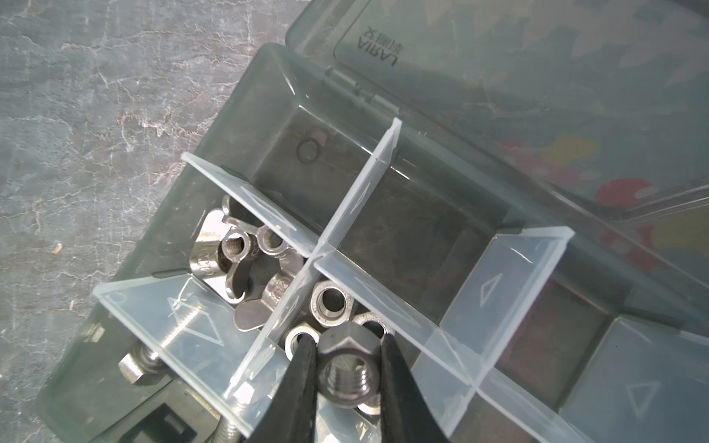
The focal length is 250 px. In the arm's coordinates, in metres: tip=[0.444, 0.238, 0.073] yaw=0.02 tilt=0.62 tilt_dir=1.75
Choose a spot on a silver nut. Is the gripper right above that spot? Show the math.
Silver nut: pixel (331, 302)
Where the gripper would land: (346, 353)
Error right in the picture ≈ -0.015 m
Error up in the picture ≈ 0.007 m
Picture right, in the arm's axes = (cos(yaw), sin(yaw)) = (cos(0.02), sin(0.02)) = (1.000, 0.020)
Picture up, in the arm's axes = (-sin(yaw), cos(yaw)) = (-0.020, 1.000)
Move = error right × picture right + error up × picture up = -0.015 × (1.000, 0.020) + 0.007 × (-0.020, 1.000) = (-0.015, 0.007) m
Goal = tip + move = (0.444, 0.238) + (-0.015, 0.007) = (0.429, 0.245) m
Length of the move = √((-0.015)² + 0.007²) = 0.017 m
Lined up (within 0.02 m)? 0.017 < 0.02, so yes
